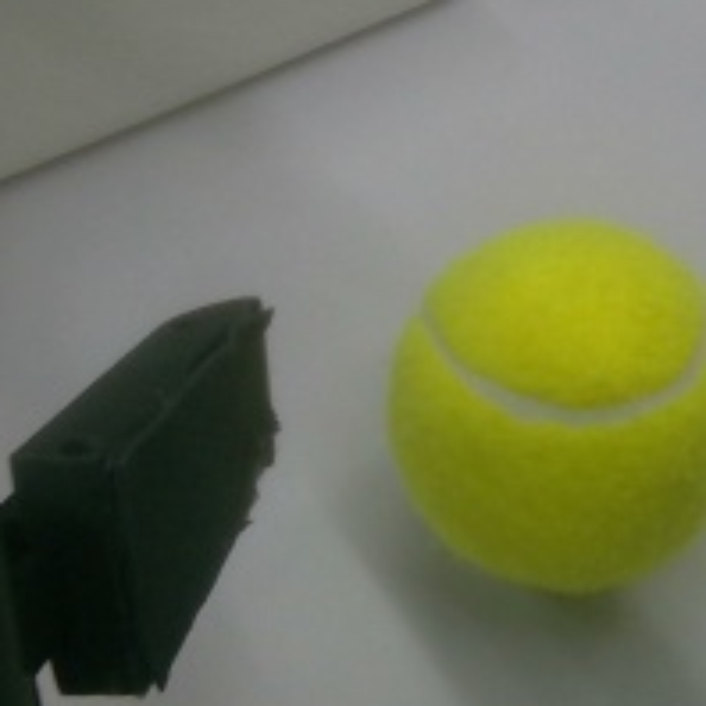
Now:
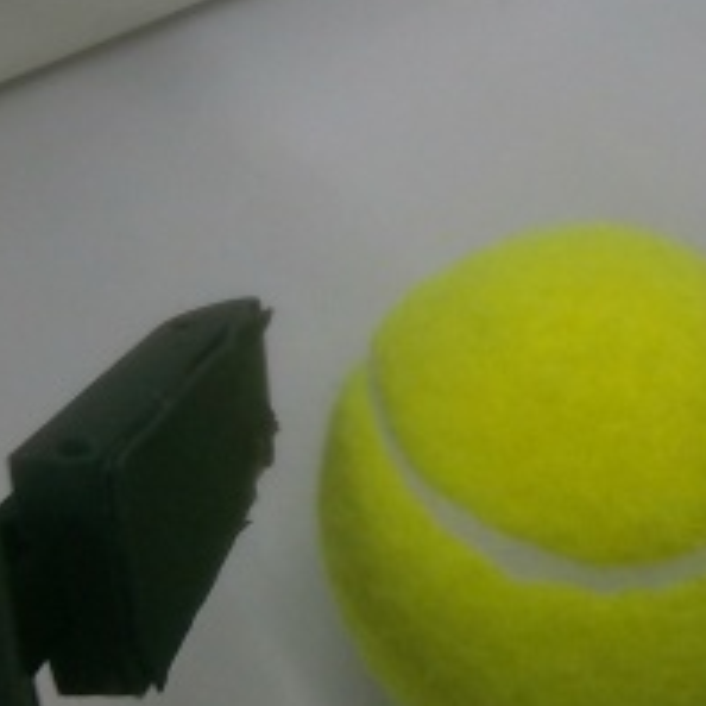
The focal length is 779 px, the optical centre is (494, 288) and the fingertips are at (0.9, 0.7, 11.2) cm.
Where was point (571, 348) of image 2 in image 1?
[556, 283]
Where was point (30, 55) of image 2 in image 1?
[124, 115]
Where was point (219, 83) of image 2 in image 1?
[278, 135]
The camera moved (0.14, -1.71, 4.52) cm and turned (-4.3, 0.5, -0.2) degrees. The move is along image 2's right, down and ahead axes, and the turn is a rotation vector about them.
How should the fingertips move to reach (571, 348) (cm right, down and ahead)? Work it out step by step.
Same point in image 1: (556, 283)
Lens distortion: small
Corrected for the turn = (556, 283) rotated by (4.3, -0.5, 0.2) degrees = (549, 225)
Disparity in y = 225 - 348 = -123 px
Pixels from centre = 225 - 288 = -63 px
Depth = (focal length · move down - pixels from centre · move ahead) / disparity = (779 · (-1.71) - (-63) · 4.52) / (-123) = (-1332.09 - (-284.76)) / (-123) = -1047.33 / (-123) = 8.5 cm
Right of the camera = (x - centre x) · depth / focal length = (571 - 494) · 8.5 / 779 = 0.8 cm
Down from the camera = (y - centre y) · depth / focal length = (348 - 288) · 8.5 / 779 = 0.7 cm
Offset = (right, down, depth) - fingertips = (0.8, 0.7, 8.5) - (0.9, 0.7, 11.2) = (-0.1, 0.0, -2.7) cm
Between the fingers? maybe
